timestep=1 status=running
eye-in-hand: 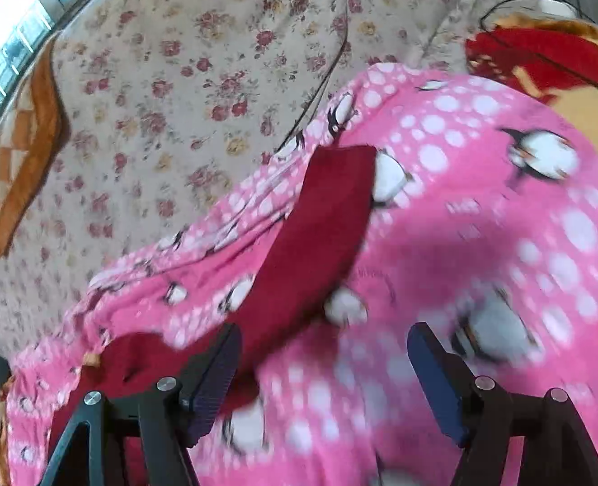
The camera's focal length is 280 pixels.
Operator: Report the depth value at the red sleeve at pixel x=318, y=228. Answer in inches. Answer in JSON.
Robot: {"value_in": 8.5}
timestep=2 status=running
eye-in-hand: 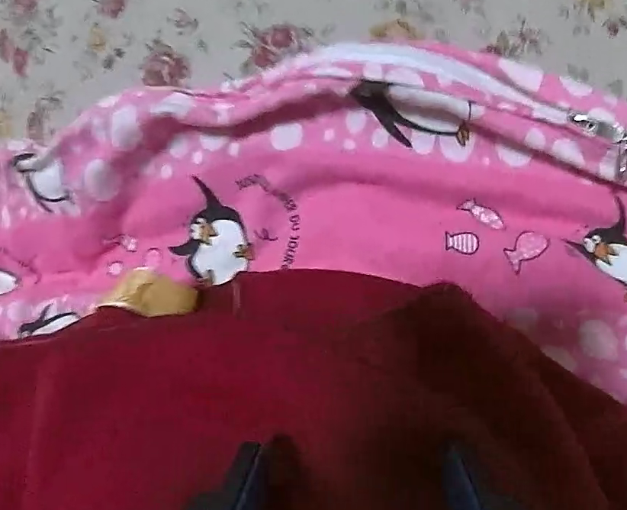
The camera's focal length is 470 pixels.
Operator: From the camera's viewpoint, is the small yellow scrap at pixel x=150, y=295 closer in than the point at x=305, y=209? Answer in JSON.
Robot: {"value": true}
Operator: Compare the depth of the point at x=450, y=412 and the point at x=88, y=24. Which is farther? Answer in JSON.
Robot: {"value": "point at x=88, y=24"}
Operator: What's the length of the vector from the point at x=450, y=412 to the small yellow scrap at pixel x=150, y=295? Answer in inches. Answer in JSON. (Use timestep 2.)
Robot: {"value_in": 4.5}
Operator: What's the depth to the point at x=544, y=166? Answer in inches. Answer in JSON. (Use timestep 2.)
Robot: {"value_in": 7.1}
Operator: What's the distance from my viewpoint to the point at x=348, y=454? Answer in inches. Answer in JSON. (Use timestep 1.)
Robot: {"value_in": 4.7}
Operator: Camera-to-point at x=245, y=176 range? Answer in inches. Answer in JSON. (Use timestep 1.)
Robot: {"value_in": 12.6}
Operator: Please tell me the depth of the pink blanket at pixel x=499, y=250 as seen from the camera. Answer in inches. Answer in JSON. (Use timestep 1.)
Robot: {"value_in": 5.3}
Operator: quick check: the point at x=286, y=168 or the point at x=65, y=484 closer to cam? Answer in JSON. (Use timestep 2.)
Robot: {"value": "point at x=65, y=484"}
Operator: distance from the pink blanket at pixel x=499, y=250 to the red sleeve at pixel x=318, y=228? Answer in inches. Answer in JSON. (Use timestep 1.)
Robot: {"value_in": 5.2}
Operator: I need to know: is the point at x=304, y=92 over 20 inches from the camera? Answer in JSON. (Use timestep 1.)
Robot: {"value": false}
